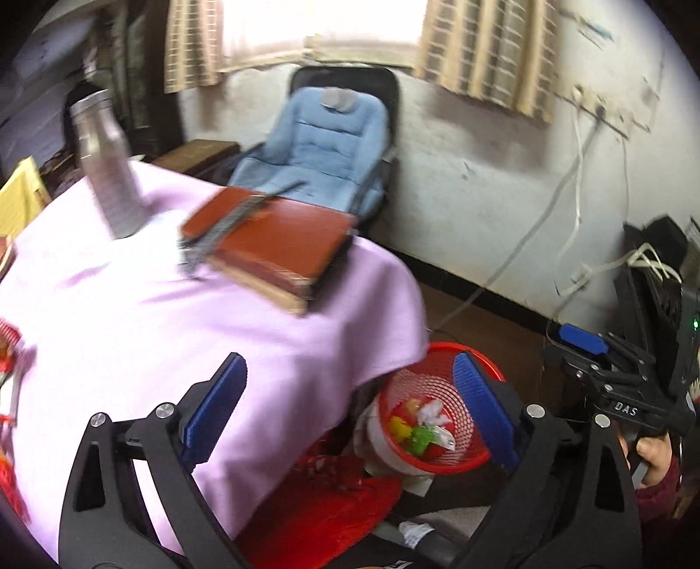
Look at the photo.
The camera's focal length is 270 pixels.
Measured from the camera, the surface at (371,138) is 0.789 m away.
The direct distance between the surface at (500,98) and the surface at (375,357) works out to 0.688 m.
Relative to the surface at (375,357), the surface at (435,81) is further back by 0.348 m.
